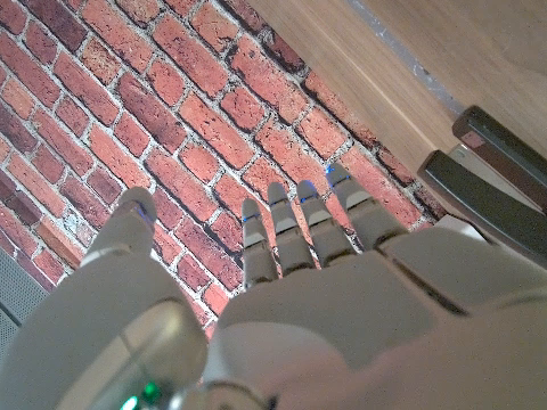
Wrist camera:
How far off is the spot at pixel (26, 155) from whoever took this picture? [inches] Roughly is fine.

Looks like 23 in.

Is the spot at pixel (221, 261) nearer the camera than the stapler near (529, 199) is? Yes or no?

no

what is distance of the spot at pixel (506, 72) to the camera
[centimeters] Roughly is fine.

Close to 17 cm.

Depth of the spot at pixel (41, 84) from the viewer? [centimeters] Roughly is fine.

55 cm or so.

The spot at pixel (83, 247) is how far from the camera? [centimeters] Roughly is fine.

Maybe 62 cm.

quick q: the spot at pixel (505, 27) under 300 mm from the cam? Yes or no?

yes

